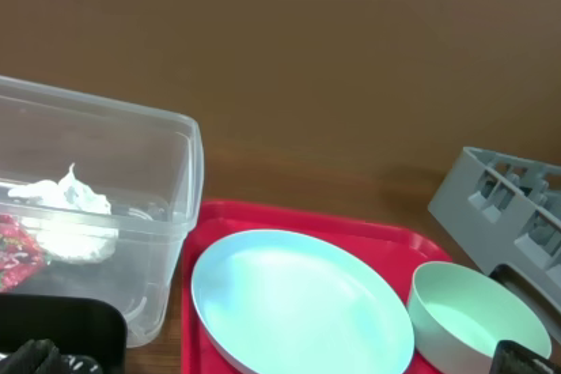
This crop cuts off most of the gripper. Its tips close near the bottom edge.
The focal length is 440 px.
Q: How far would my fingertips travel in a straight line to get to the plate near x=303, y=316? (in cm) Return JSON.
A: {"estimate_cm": 27.9}
